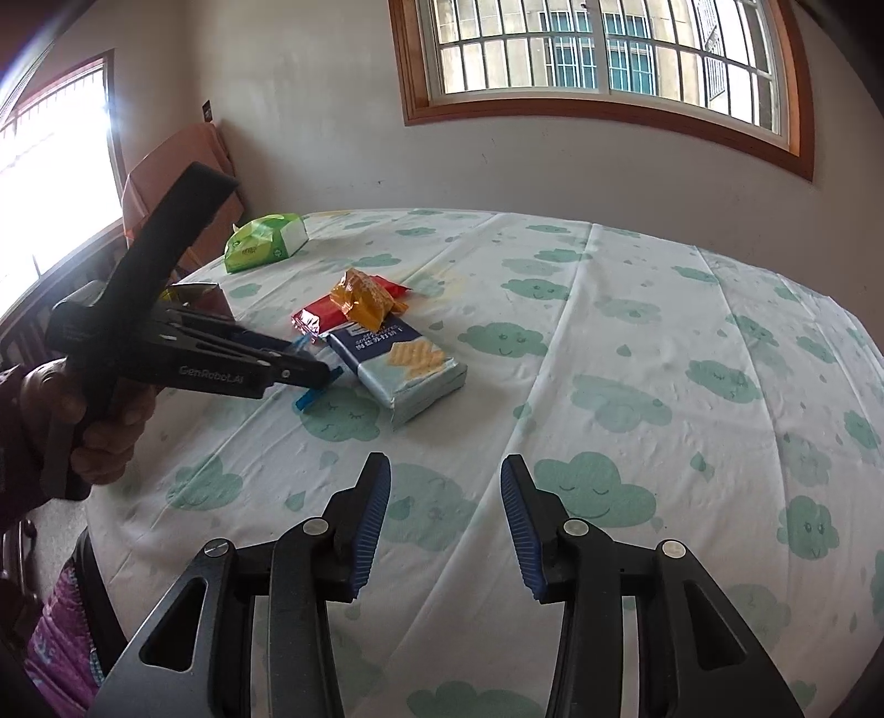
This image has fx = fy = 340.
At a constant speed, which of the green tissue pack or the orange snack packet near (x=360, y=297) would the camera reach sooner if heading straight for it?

the orange snack packet

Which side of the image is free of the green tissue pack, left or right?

right

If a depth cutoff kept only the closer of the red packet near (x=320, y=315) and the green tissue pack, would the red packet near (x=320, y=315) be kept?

yes

